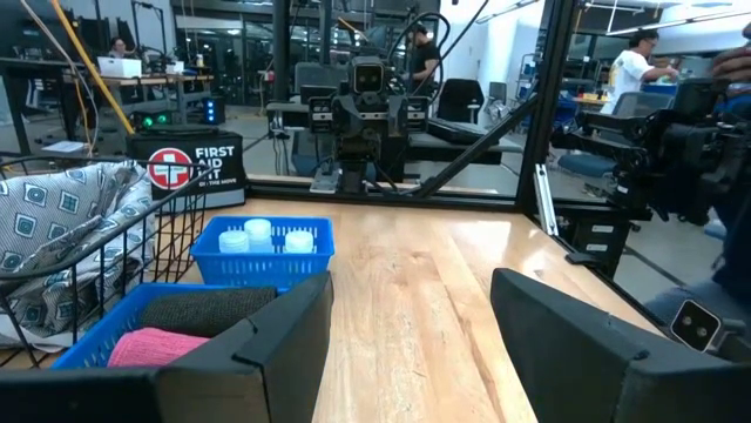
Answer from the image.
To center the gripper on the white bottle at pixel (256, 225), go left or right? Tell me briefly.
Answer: The white bottle at pixel (256, 225)? left.
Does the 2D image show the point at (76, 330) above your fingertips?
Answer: No.
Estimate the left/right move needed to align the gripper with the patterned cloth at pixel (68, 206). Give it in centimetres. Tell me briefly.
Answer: About 29.9 cm to the left, I think.
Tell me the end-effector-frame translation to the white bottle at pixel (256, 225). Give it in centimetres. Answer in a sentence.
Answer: Move the gripper 15.7 cm to the left, 11.0 cm down and 32.5 cm forward.
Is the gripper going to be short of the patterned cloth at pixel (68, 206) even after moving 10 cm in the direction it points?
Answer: Yes
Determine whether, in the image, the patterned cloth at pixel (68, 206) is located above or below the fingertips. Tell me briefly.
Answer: The patterned cloth at pixel (68, 206) appears above the fingertips in the image.
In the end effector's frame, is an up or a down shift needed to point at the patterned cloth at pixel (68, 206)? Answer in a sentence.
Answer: Move the gripper down.
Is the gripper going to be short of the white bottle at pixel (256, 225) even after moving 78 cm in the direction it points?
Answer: No
